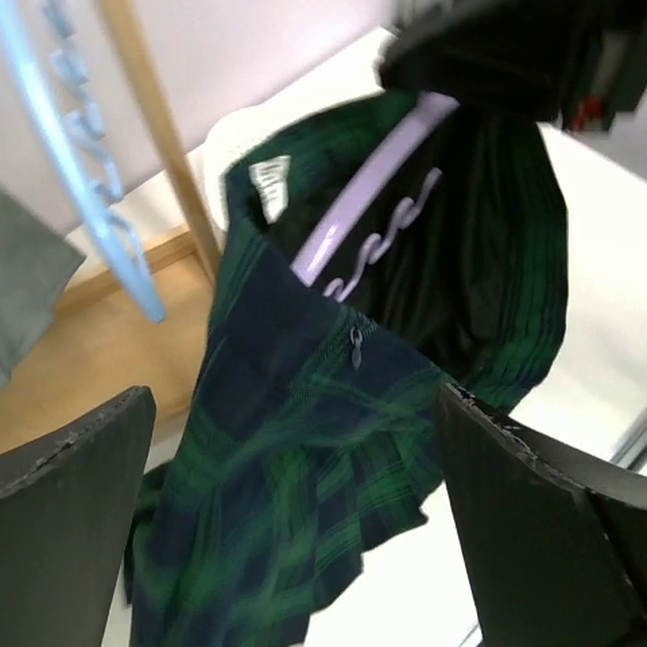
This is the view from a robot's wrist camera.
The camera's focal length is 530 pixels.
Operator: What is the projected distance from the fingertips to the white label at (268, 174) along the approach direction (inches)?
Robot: Approx. 7.6 in
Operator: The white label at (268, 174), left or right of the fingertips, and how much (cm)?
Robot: 1.4 cm left
